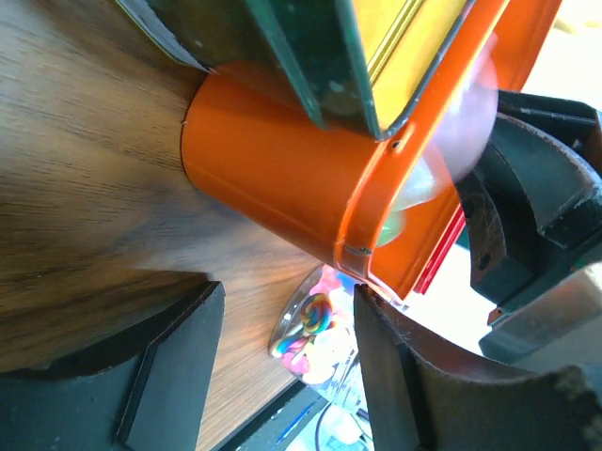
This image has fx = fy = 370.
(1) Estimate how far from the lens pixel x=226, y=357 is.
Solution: around 19.3 cm
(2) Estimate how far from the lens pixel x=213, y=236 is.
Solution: around 13.4 cm
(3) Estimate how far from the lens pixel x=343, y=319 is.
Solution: around 23.1 cm
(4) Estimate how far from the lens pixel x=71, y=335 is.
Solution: around 10.0 cm
